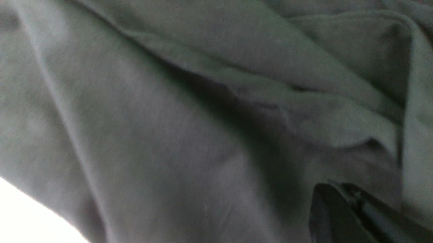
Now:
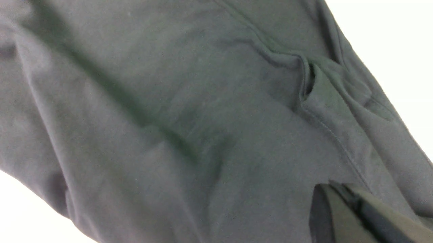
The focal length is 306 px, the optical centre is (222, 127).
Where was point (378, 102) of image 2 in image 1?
out of view
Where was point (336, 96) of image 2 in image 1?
out of view
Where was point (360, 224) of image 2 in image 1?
on the gripper
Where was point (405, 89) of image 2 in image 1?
out of view
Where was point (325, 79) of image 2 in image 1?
out of view
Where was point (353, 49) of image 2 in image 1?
out of view
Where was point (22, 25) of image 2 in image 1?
out of view
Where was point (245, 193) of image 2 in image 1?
hidden
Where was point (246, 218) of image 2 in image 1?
out of view
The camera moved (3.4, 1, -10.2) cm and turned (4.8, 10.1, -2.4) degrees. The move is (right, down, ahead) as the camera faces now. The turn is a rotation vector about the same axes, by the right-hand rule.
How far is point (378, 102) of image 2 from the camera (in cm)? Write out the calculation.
In image 1: out of view, so can't triangulate
Estimated depth ≈ 22.5 cm
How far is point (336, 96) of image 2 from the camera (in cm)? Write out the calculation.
In image 1: out of view, so can't triangulate
Estimated depth ≈ 22.8 cm
